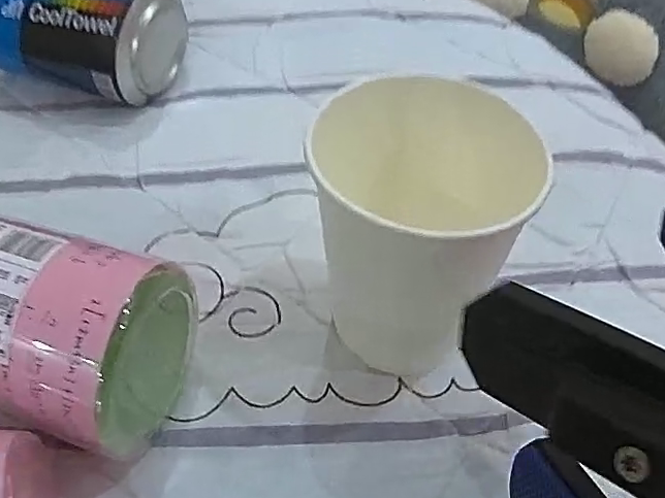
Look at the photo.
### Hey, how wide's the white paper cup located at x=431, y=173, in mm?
65 millimeters.

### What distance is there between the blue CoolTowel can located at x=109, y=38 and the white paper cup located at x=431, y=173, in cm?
16.3 centimeters.

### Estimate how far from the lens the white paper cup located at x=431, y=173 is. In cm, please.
22.2 centimeters.

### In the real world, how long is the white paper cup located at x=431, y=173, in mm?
95 millimeters.

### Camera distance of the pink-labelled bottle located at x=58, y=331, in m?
0.176 meters.

